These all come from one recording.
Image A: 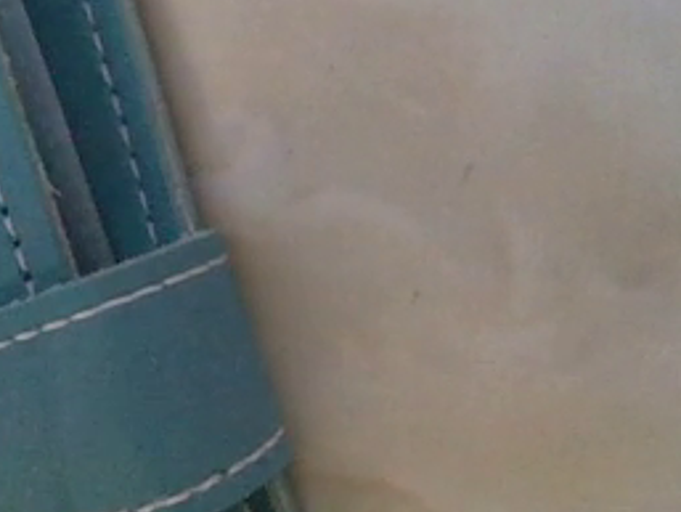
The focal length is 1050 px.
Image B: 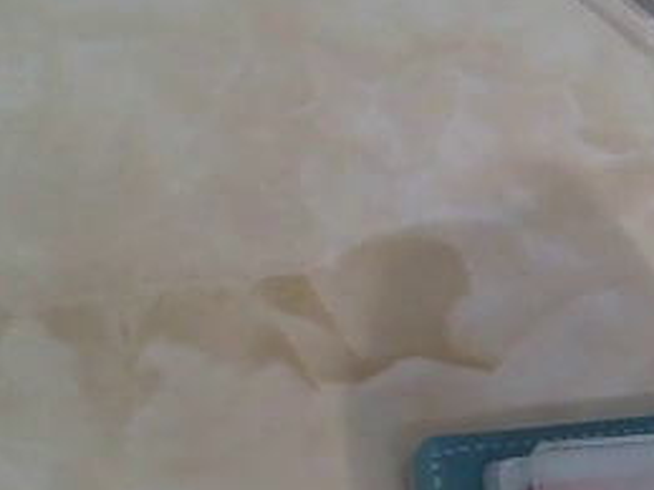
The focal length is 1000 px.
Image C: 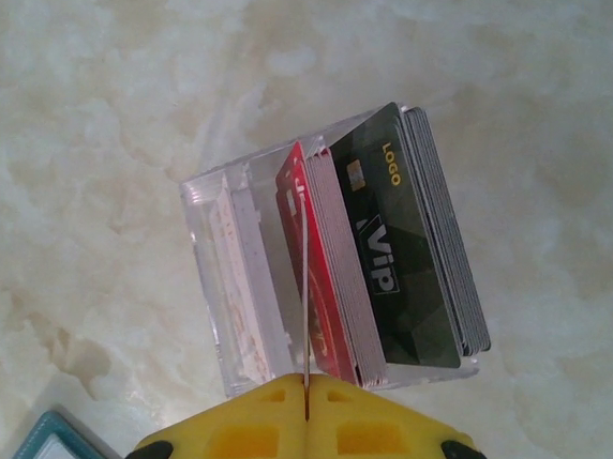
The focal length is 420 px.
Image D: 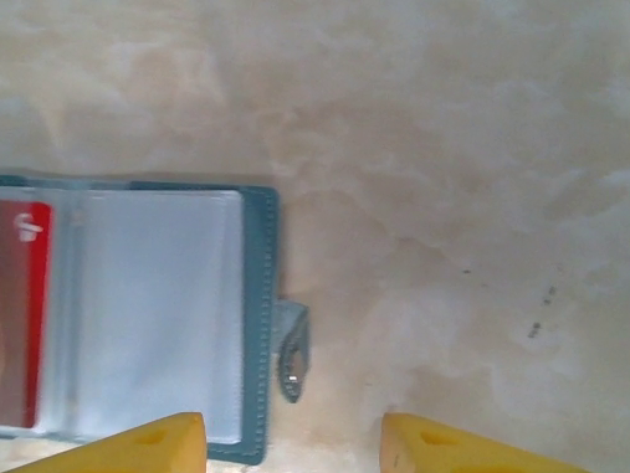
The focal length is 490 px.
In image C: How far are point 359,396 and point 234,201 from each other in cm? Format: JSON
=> {"result_cm": 10.9}
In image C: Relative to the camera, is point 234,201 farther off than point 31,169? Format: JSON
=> {"result": false}
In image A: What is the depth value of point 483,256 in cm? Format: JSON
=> {"result_cm": 8.6}
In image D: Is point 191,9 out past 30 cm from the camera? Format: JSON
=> {"result": false}
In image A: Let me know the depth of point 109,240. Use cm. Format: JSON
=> {"result_cm": 8.9}
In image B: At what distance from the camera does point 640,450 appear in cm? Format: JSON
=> {"result_cm": 17.5}
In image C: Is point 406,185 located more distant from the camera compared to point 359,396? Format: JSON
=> {"result": true}
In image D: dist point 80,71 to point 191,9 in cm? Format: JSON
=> {"result_cm": 5.1}
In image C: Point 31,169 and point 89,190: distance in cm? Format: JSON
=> {"result_cm": 4.2}
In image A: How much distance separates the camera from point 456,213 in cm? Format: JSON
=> {"result_cm": 8.6}
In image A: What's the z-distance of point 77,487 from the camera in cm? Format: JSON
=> {"result_cm": 8.2}
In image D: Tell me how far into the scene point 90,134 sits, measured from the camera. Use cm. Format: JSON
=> {"result_cm": 19.1}
